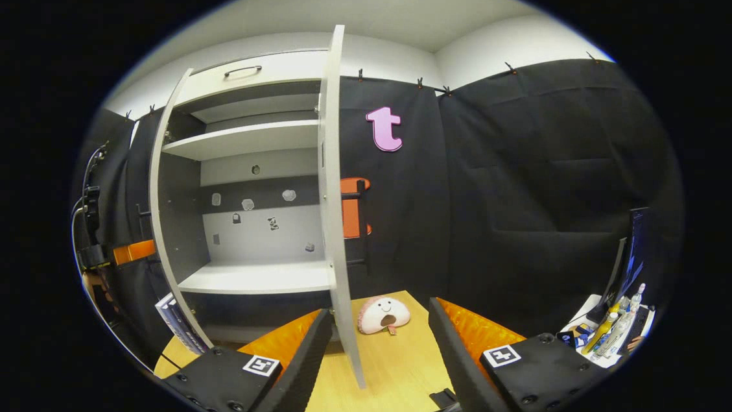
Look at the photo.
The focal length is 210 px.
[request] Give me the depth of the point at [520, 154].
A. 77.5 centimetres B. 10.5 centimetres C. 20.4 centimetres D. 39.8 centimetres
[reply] A
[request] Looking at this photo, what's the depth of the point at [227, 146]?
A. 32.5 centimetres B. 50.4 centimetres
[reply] B
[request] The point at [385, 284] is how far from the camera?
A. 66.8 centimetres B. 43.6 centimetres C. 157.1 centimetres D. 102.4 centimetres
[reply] D
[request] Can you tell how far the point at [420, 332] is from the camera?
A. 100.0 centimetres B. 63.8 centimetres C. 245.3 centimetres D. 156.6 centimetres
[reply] B
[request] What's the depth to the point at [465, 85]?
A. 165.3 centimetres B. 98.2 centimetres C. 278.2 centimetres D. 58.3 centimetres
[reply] B
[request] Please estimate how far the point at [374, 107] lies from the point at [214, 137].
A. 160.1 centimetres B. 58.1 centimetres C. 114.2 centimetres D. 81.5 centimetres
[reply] D
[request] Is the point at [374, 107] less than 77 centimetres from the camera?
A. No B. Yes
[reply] A
